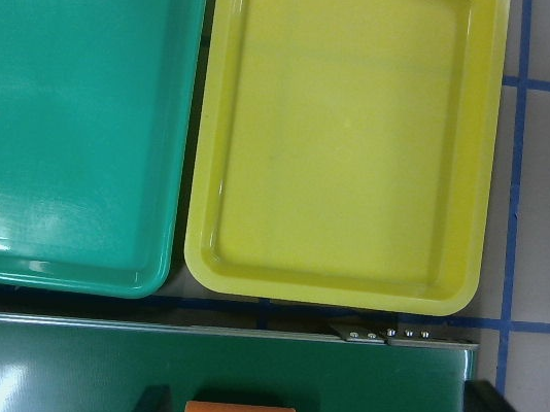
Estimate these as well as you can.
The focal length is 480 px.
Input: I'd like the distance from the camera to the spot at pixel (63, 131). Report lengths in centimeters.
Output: 42.0 cm
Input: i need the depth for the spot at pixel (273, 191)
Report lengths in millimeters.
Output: 438 mm
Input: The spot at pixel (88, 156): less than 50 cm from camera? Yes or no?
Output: Yes
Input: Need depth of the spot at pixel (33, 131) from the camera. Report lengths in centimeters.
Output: 41.7 cm
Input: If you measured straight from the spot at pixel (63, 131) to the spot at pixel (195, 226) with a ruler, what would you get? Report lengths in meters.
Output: 0.144 m
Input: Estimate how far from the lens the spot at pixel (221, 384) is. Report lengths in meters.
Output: 0.367 m
